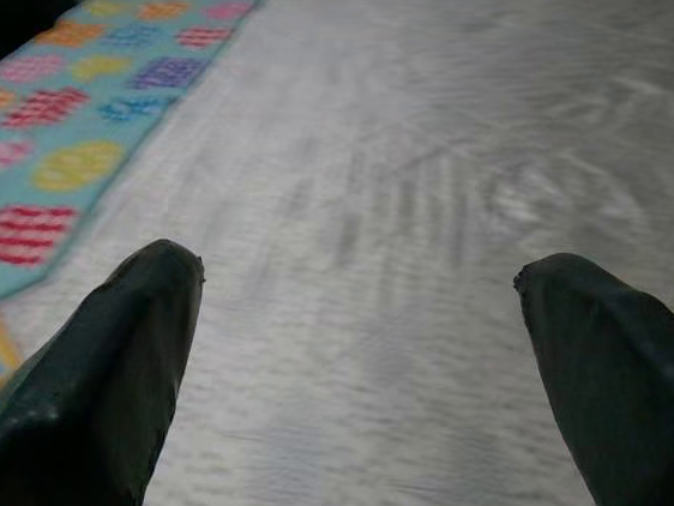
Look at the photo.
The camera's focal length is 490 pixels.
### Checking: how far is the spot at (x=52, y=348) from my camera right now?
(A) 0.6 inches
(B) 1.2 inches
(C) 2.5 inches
C

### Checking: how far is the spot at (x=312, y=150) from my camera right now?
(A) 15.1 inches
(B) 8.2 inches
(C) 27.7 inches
C

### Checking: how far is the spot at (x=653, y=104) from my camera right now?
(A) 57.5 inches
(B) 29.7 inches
B

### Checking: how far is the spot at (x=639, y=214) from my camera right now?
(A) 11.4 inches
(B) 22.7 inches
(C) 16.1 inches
B

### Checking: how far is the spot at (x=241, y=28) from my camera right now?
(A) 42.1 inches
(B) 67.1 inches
A

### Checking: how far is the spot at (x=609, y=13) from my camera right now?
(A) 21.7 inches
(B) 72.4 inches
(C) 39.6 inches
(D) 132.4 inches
C

